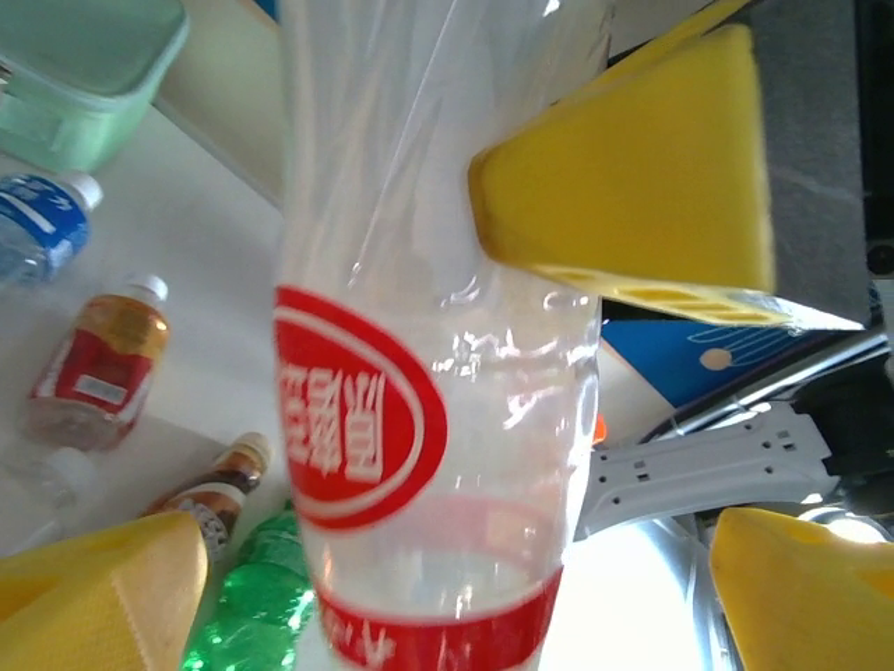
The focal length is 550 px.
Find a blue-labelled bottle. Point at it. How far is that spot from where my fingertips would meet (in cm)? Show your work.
Where the fingertips would meet: pixel (457, 539), depth ≈ 9.4 cm
Blue-labelled bottle: pixel (35, 231), depth ≈ 35.1 cm
Ahead = object depth - fingertip depth = 35.1 - 9.4 = 25.7 cm
Right of the fingertips ≈ -26.8 cm
Down from the fingertips ≈ -10.2 cm
Distance = sqrt(ahead^2 + right^2 + down^2) = sqrt(25.7^2 + (-26.8)^2 + (-10.2)^2) = 38.5 cm
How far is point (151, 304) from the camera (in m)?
0.388
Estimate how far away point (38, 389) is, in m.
0.315
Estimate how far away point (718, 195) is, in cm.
6.9
